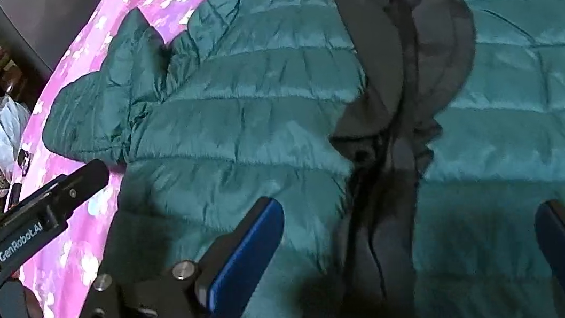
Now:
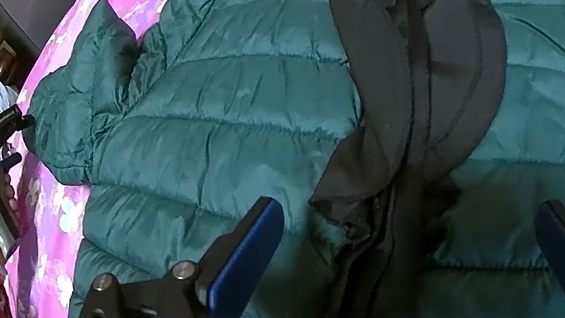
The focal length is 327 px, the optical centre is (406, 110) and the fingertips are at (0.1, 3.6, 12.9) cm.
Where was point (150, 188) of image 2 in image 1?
[190, 154]
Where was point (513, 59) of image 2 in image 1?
[481, 39]
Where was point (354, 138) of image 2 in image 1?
[361, 98]
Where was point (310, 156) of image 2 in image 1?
[327, 114]
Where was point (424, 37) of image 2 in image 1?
[412, 27]
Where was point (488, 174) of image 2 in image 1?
[462, 116]
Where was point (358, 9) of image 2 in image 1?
[360, 9]
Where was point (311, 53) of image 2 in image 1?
[325, 44]
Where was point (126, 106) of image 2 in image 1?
[164, 94]
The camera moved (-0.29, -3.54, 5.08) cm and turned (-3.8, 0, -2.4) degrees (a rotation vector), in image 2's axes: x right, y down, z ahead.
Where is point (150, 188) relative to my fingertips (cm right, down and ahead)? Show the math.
Same point in image 1: (190, 154)
Lens distortion: too large to triangulate
Depth ~ 14.8 cm
Right of the camera ~ -15.3 cm
Down from the camera ~ 4.7 cm
Offset = (right, down, depth) - fingertips = (-15.3, 4.7, 14.8) - (0.1, 3.6, 12.9) = (-15.4, 1.1, 1.9) cm
Between the fingers? no
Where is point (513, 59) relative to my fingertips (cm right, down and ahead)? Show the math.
Same point in image 1: (481, 39)
Lens distortion: small
With the camera's turn undone = (481, 39) rotated by (3.8, 0, 2.4) degrees = (486, 19)
Shift in y = 19 - 59 = -40 px
Pixels from centre = 19 - 110 = -91 px
Depth = (focal length * move down - pixels from centre * move ahead) / shift = (327 * (-3.54) - (-91) * 5.08) / (-40) = (-1157.58 - (-462.28)) / (-40) = -695.3 / (-40) = 17.4 cm
Right of the camera ~ 6.0 cm
Down from the camera ~ -2.8 cm
Offset = (right, down, depth) - fingertips = (6.0, -2.8, 17.4) - (0.1, 3.6, 12.9) = (5.9, -6.4, 4.5) cm
Between the fingers? no
